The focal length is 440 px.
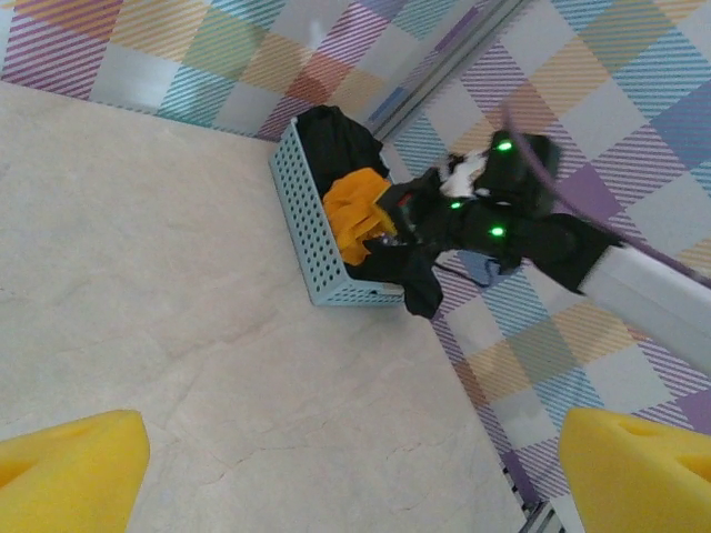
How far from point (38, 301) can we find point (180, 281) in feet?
0.447

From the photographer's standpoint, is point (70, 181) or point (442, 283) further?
point (442, 283)

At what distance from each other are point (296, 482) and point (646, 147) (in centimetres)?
64.1

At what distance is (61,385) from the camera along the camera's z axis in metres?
0.359

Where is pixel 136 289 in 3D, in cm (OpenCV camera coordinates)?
(-21.9, 2.2, 44.6)

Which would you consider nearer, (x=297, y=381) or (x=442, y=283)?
(x=297, y=381)

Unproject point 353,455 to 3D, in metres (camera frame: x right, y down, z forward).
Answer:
(0.006, 0.222, 0.514)

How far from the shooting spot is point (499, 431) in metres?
0.774

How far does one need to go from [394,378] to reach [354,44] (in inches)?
20.04

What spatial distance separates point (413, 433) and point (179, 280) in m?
0.369

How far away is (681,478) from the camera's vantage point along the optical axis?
0.060m

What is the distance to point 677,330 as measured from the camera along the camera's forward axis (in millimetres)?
337

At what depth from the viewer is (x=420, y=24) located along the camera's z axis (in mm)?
696

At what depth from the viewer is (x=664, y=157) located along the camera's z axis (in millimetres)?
602

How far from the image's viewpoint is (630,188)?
630 millimetres

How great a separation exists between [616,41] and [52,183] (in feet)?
2.500

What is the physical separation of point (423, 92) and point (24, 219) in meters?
0.664

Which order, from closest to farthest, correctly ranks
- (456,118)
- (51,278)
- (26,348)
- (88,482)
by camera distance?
(88,482) → (26,348) → (51,278) → (456,118)

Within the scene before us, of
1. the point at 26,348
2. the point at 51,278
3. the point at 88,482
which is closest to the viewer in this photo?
the point at 88,482

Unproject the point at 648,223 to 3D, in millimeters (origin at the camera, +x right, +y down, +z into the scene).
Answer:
(429, -63, 619)

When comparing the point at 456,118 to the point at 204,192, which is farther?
the point at 456,118

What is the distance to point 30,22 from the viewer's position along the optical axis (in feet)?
1.459

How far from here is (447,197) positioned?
0.494 m
